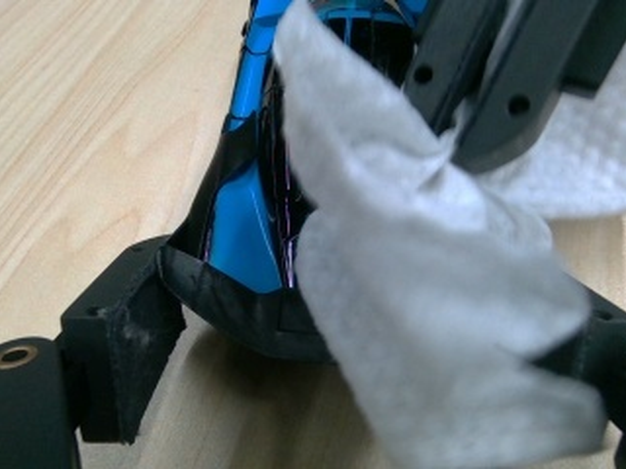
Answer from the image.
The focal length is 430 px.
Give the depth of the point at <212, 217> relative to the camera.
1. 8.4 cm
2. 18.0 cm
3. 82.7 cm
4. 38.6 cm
1
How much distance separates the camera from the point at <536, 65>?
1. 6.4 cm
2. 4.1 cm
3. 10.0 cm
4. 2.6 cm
1
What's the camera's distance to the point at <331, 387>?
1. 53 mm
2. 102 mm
2
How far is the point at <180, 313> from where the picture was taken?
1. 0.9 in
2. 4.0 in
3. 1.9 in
2
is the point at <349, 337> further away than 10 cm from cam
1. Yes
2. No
2
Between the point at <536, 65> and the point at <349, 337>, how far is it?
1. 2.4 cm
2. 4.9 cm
2
